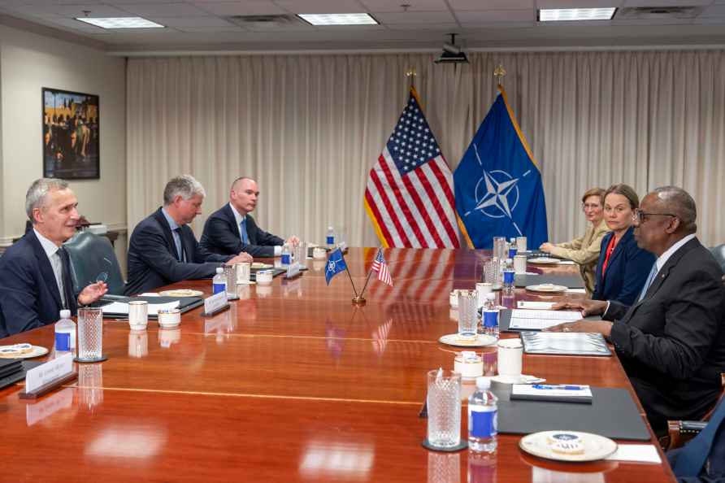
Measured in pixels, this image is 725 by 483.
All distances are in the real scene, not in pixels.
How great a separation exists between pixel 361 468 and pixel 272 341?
1.40 m

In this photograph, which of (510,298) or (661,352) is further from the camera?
(510,298)

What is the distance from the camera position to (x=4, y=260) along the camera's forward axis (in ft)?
11.9

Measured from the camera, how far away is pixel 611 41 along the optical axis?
8.46 metres

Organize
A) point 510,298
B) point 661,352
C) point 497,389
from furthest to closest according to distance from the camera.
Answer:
1. point 510,298
2. point 661,352
3. point 497,389

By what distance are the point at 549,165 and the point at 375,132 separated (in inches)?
73.6

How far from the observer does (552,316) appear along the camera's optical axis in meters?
3.67

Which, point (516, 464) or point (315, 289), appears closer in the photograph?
point (516, 464)

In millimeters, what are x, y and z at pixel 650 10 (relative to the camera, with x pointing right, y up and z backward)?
(2436, 1955, -7199)

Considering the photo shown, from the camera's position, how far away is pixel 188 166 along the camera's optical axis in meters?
9.53

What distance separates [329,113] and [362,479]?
770 cm

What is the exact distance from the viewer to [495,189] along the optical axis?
28.9 ft

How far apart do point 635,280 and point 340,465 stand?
304cm

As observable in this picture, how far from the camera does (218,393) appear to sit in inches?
95.0

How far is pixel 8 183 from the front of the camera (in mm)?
7520

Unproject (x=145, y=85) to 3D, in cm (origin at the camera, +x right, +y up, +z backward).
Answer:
(-242, 174, -950)

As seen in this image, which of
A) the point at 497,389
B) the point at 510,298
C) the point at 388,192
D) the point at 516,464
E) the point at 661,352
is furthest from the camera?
the point at 388,192

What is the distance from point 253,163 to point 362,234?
1.45 m

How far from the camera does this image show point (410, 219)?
8.95 m

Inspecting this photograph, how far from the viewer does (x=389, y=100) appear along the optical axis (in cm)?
908

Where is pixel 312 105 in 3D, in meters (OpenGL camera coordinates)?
(-0.54, 1.48, -9.25)

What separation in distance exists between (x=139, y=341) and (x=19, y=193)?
5.16 m
